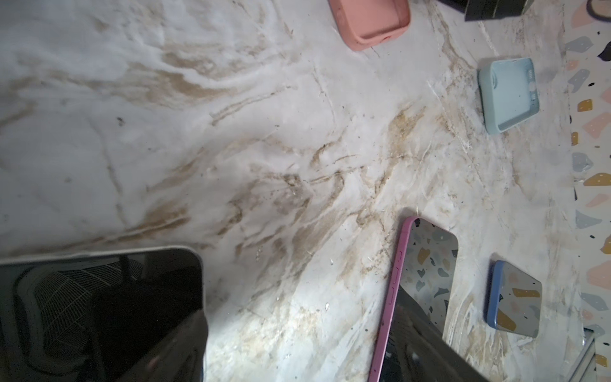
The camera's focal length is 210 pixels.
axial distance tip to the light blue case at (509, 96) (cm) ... 23.9
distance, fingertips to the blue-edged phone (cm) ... 30.8
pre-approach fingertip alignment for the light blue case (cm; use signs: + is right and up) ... [27.3, 7.6]
